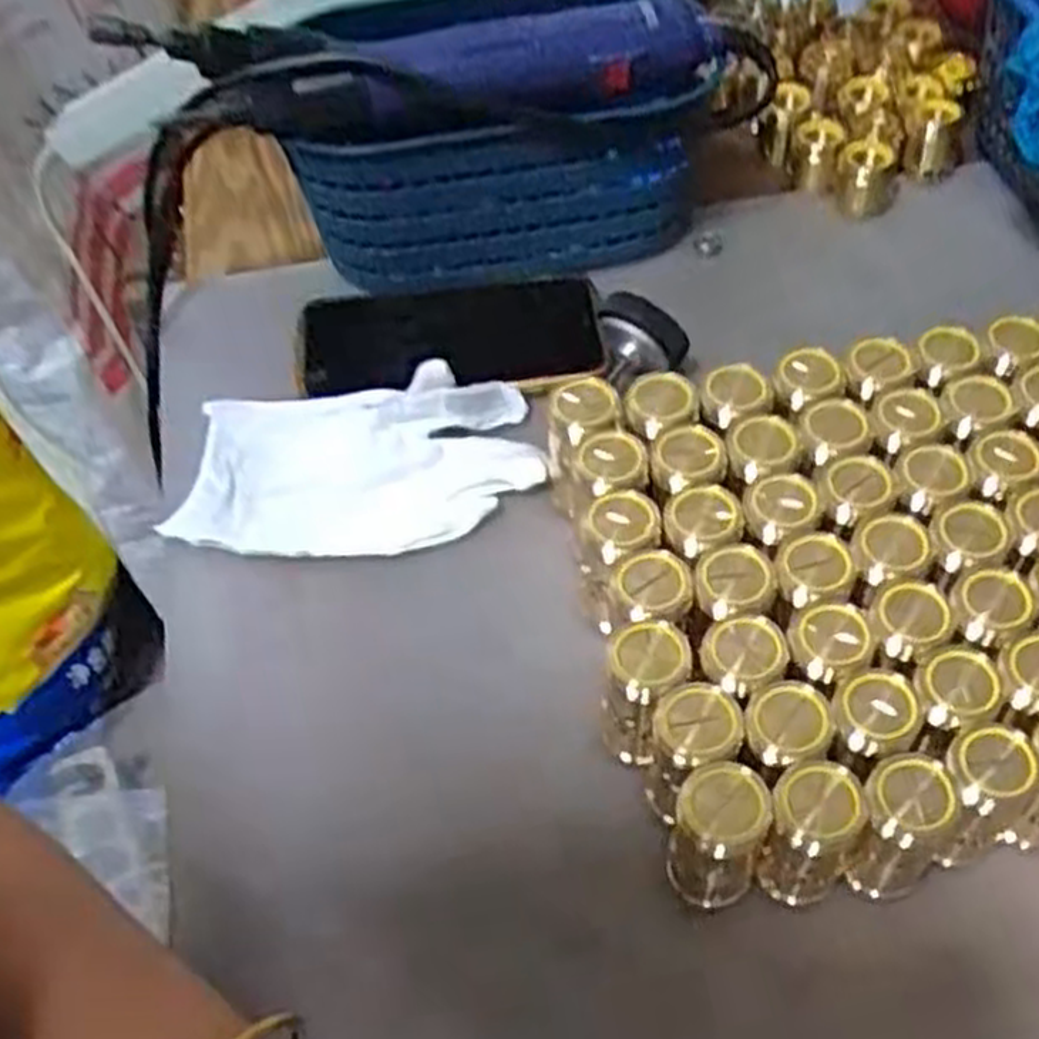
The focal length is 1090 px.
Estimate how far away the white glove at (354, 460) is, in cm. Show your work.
Opposite edges: (157, 530), (546, 459)
True size: about 18.0 cm
Apparent size = sqrt((546 - 157)^2 + (530 - 459)^2) = 395 px
Distance from the camera = focal length * true size / apparent size = 1090 * 18.0 / 395 = 49.7 cm
